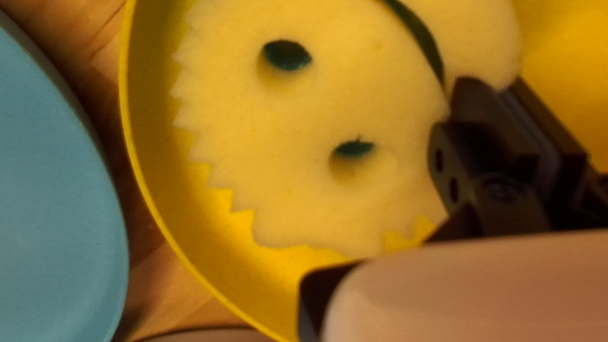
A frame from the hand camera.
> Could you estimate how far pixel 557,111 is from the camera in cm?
Estimated at 20.2 centimeters.
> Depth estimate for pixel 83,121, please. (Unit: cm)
It's about 18.0 centimeters away.
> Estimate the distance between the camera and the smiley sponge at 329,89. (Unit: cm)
I'd estimate 15.5 centimeters.
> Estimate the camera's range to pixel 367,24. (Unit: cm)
Estimated at 14.6 centimeters.
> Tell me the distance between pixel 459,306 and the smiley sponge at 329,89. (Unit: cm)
I get 9.2 centimeters.
